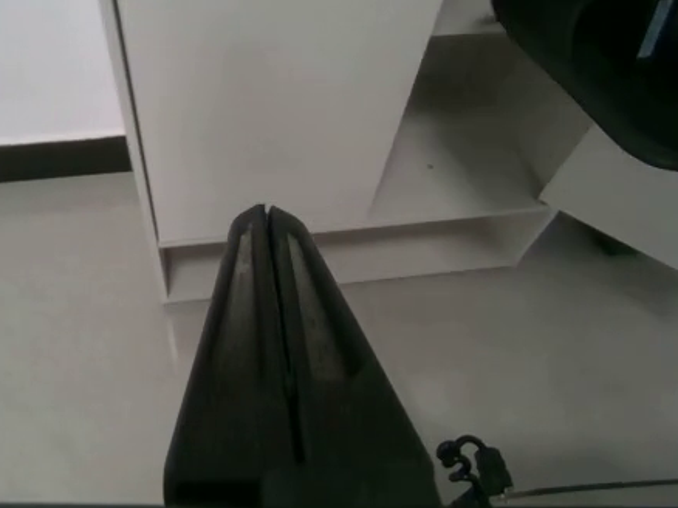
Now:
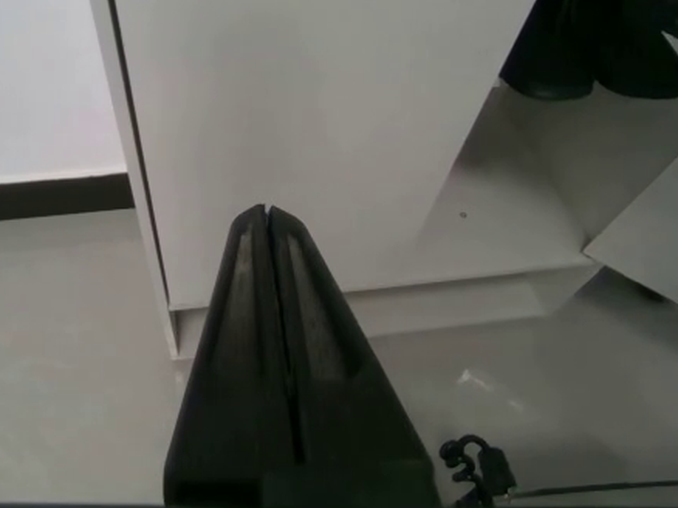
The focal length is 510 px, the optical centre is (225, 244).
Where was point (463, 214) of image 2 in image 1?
[432, 168]
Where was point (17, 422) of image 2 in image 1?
[20, 360]
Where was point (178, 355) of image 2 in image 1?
[169, 298]
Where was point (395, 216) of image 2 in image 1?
[365, 160]
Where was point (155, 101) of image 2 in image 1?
[146, 39]
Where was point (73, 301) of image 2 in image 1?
[72, 254]
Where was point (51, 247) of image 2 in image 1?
[52, 206]
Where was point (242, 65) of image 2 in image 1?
[221, 7]
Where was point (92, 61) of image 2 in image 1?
[90, 26]
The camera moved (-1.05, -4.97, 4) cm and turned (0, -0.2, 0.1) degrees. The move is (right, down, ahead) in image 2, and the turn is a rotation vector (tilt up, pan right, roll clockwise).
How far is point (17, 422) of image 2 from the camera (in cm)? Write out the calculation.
In image 1: (20, 360)
Lens distortion: small
Corrected for the turn = (20, 360) rotated by (0, 0.2, -0.1) degrees = (22, 360)
Disparity in y = 360 − 422 = -62 px
Pixels from centre = 360 − 244 = 116 px
Depth = (focal length × move down − pixels from centre × move ahead) / disparity = (510 × (-4.97) − 116 × 4) / (-62) = (-2534.7 − 464) / (-62) = -2998.7 / (-62) = 48.4 cm
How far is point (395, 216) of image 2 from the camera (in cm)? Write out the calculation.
In image 1: (365, 160)
Lens distortion: small
Corrected for the turn = (365, 160) rotated by (0, 0.2, -0.1) degrees = (367, 160)
Disparity in y = 160 − 216 = -56 px
Pixels from centre = 160 − 244 = -84 px
Depth = (focal length × move down − pixels from centre × move ahead) / disparity = (510 × (-4.97) − (-84) × 4) / (-56) = (-2534.7 − (-336)) / (-56) = -2198.7 / (-56) = 39.3 cm
